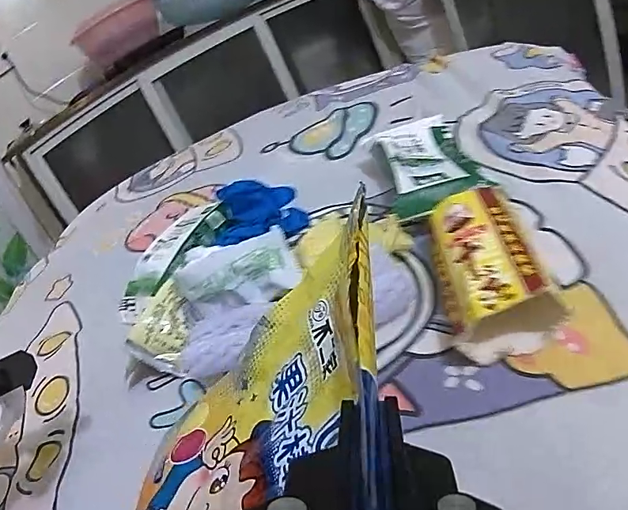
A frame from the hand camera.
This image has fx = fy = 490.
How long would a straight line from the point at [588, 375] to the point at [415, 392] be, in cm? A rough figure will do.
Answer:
Close to 9 centimeters.
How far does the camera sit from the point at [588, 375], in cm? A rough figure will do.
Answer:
About 20 centimeters from the camera.
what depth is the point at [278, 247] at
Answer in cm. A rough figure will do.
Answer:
Depth: 34 centimeters.
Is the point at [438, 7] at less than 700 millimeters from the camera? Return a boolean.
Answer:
false
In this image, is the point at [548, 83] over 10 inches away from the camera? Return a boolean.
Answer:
true
